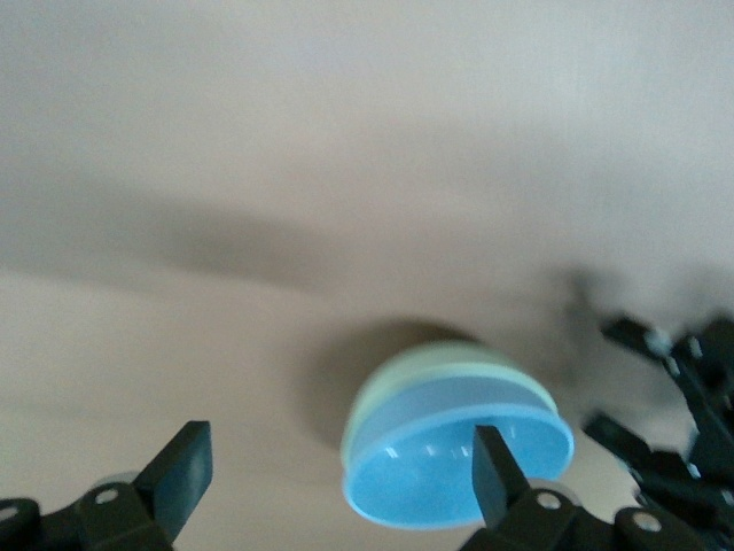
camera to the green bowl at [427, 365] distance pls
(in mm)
249 millimeters
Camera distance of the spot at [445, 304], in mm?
282 millimeters
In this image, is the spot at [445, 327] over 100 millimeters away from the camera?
Yes
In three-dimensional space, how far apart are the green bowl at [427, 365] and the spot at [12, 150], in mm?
242 millimeters
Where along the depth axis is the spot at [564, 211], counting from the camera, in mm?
257 millimeters
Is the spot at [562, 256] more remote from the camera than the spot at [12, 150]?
Yes
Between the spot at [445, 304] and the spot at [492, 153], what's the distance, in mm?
96 millimeters
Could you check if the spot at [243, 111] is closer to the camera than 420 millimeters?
Yes
